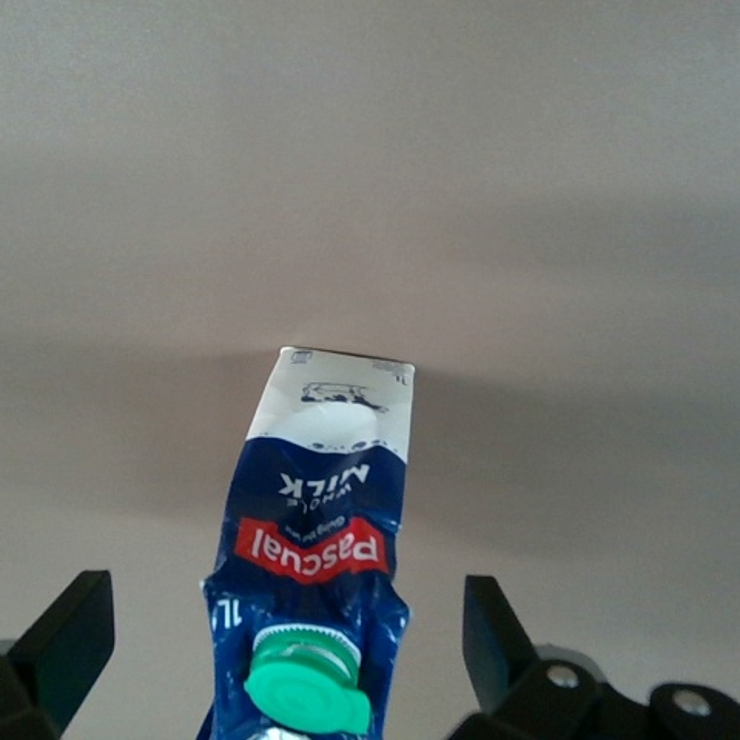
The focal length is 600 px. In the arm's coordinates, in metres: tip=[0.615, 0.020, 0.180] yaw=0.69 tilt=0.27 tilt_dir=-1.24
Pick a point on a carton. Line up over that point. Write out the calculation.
Carton: pixel (322, 526)
Where the gripper would land: (313, 497)
Offset right in the image ≈ 0.005 m
Offset up in the image ≈ -0.002 m
Image right, in the arm's axes = (cos(yaw), sin(yaw)) = (cos(0.69), sin(0.69)) = (0.771, 0.637)
Image up, in the arm's axes = (-sin(yaw), cos(yaw)) = (-0.637, 0.771)
Move = offset right * image right + offset up * image up = 0.005 * (0.771, 0.637) + (-0.002) * (-0.637, 0.771) = (0.005, 0.002) m
New position = tip + move = (0.615, 0.020) + (0.005, 0.002) = (0.620, 0.022) m
Length of the move = sqrt(0.005^2 + 0.002^2) = 0.005 m
Already lined up (within 0.02 m)? 0.005 < 0.02, so yes
